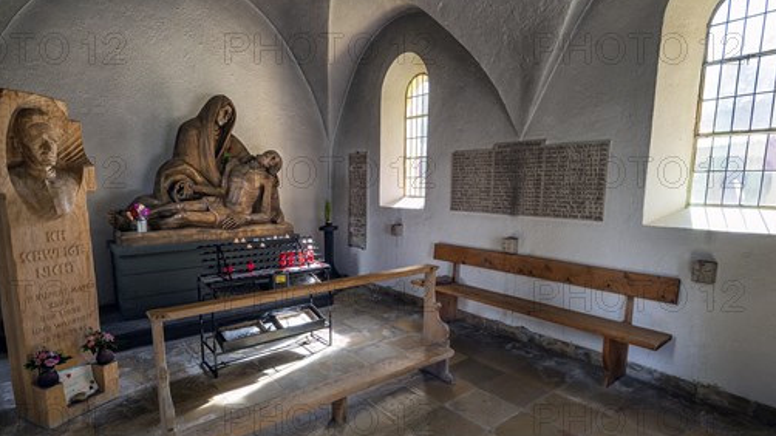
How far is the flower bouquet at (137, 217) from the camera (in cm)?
443.8
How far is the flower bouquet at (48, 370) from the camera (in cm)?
267.6
